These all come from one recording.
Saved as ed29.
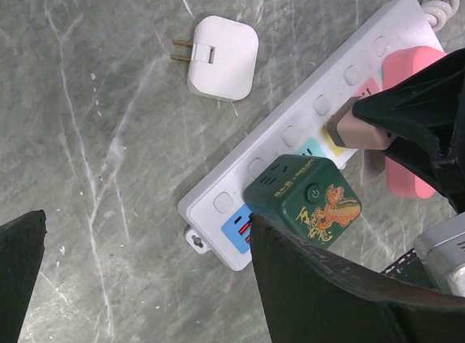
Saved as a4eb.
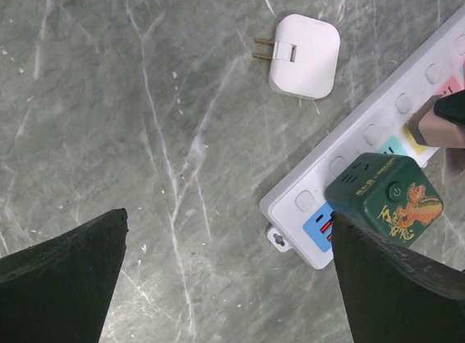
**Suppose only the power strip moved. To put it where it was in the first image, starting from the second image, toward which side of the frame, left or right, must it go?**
left

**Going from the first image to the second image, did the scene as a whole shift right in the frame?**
yes

